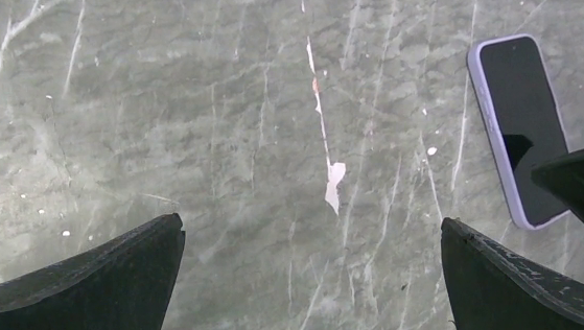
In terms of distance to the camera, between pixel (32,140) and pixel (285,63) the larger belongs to pixel (285,63).
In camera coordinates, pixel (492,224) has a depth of 332 mm.
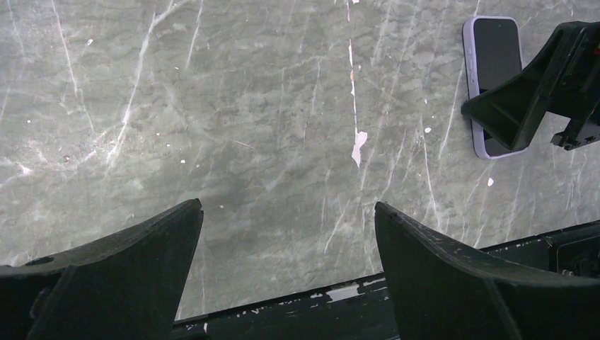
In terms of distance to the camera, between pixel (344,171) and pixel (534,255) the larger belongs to pixel (534,255).
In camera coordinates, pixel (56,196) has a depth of 198 mm.
